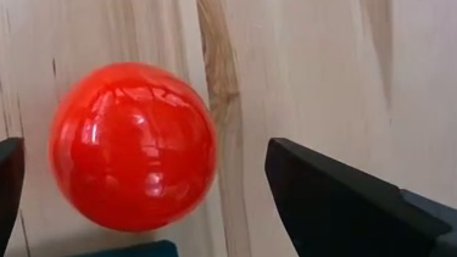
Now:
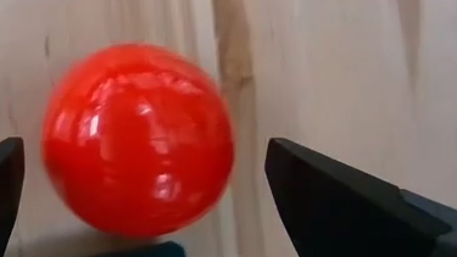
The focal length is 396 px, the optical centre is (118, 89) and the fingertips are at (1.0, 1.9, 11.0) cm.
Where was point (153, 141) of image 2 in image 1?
[145, 146]
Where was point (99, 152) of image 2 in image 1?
[99, 157]
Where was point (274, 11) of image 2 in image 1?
[257, 34]
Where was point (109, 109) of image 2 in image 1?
[107, 118]
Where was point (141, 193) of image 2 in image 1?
[136, 192]
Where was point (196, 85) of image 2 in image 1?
[184, 99]
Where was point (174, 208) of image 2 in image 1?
[165, 205]
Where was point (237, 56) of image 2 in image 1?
[223, 74]
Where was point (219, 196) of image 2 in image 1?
[203, 195]
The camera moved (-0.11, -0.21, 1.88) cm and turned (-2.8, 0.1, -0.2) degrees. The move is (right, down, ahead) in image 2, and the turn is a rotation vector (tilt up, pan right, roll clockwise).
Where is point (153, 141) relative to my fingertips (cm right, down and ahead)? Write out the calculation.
Same point in image 1: (145, 146)
Lens distortion: small
With the camera's turn undone = (145, 146) rotated by (2.8, -0.1, 0.2) degrees = (144, 126)
Disparity in y = 126 − 141 = -15 px
Pixels from centre = 126 − 89 = 37 px
Depth = (focal length × move down − pixels from centre × move ahead) / disparity = (396 × (-0.21) − 37 × 1.88) / (-15) = (-83.16 − 69.56) / (-15) = -152.72 / (-15) = 10.2 cm
Right of the camera = (x − centre x) × depth / focal length = (153 − 118) × 10.2 / 396 = 0.9 cm
Down from the camera = (y − centre y) × depth / focal length = (141 − 89) × 10.2 / 396 = 1.3 cm
Offset = (right, down, depth) − fingertips = (0.9, 1.3, 10.2) − (1.0, 1.9, 11.0) = (-0.1, -0.6, -0.8) cm
Between the fingers? yes
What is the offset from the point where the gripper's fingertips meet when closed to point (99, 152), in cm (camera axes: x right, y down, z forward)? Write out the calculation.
Same point in image 1: (99, 157)
Lens distortion: small
With the camera's turn undone = (99, 157) rotated by (2.8, -0.1, 0.2) degrees = (98, 137)
Disparity in y = 137 − 152 = -15 px
Pixels from centre = 137 − 89 = 48 px
Depth = (focal length × move down − pixels from centre × move ahead) / disparity = (396 × (-0.21) − 48 × 1.88) / (-15) = (-83.16 − 90.24) / (-15) = -173.4 / (-15) = 11.6 cm
Right of the camera = (x − centre x) × depth / focal length = (99 − 118) × 11.6 / 396 = -0.6 cm
Down from the camera = (y − centre y) × depth / focal length = (152 − 89) × 11.6 / 396 = 1.8 cm
Offset = (right, down, depth) − fingertips = (-0.6, 1.8, 11.6) − (1.0, 1.9, 11.0) = (-1.6, -0.1, 0.6) cm
Between the fingers? maybe
